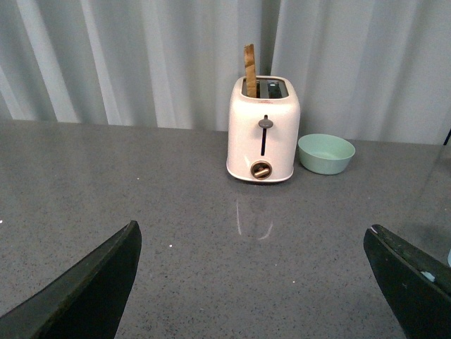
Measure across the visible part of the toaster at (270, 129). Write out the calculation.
Real size ≈ 12.4 cm
Edge pixels: (228, 127), (297, 131)
Size in pixels = √((297 − 228)² + (131 − 127)²) = 69 px
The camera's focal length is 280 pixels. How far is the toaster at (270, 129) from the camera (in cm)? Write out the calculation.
Depth = focal length × real size ÷ size in pixels = 280 × 12.4 ÷ 69 = 50.3 cm
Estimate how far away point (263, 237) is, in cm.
43.7
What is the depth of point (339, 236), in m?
0.44
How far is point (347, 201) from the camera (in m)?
0.52
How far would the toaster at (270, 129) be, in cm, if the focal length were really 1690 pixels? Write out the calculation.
Depth = focal length × real size ÷ size in pixels = 1690 × 12.4 ÷ 69 = 303.7 cm
